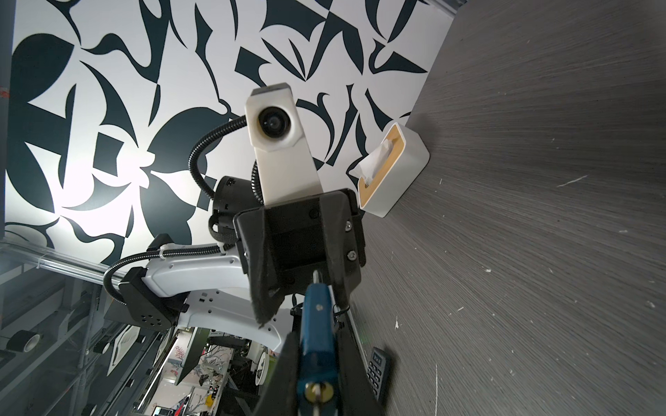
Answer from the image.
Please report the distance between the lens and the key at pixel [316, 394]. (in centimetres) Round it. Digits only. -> 6
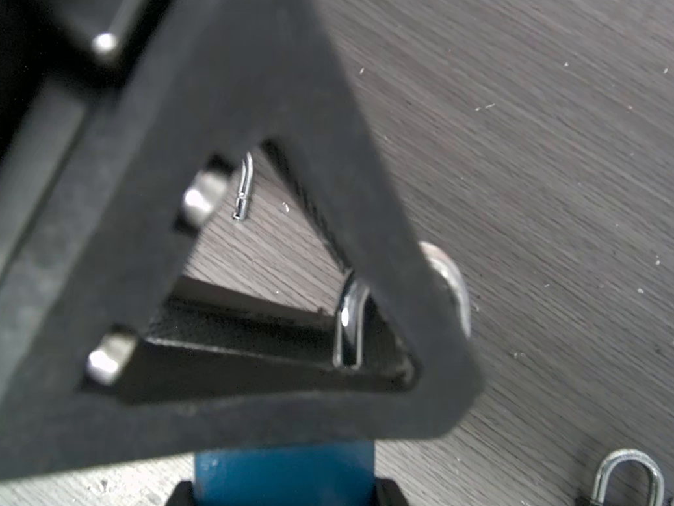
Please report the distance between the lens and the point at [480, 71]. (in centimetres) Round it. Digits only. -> 21
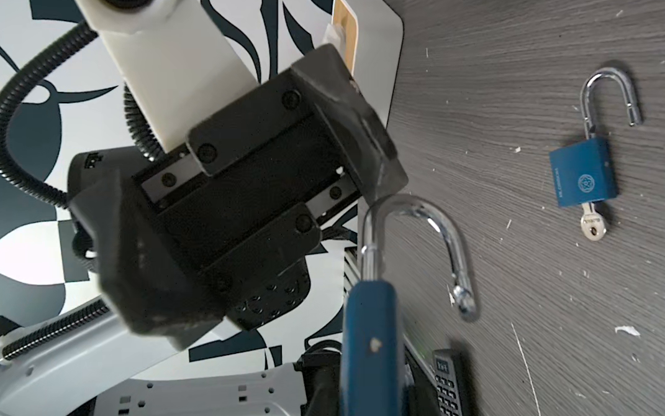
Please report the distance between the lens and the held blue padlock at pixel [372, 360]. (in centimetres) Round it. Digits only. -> 8
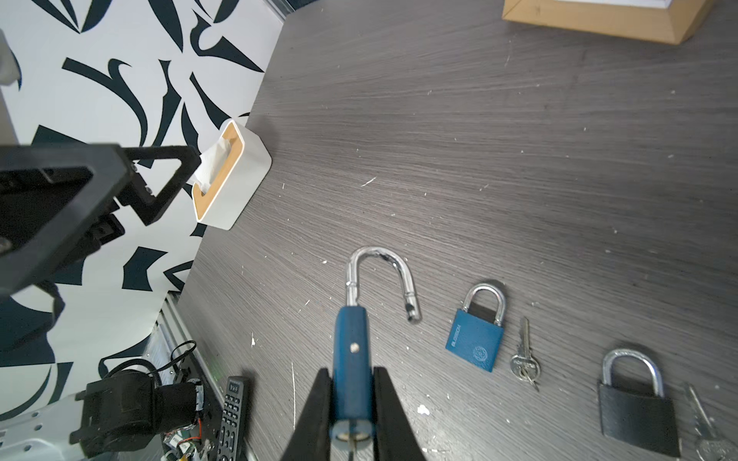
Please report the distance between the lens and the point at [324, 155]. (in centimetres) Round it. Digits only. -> 41
